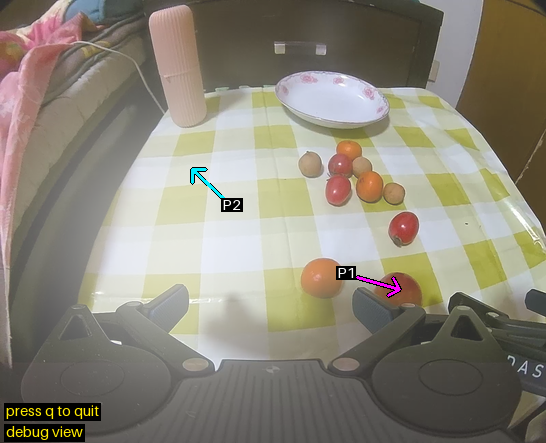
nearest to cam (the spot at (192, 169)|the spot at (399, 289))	the spot at (399, 289)
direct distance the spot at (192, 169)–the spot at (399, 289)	26.7 cm
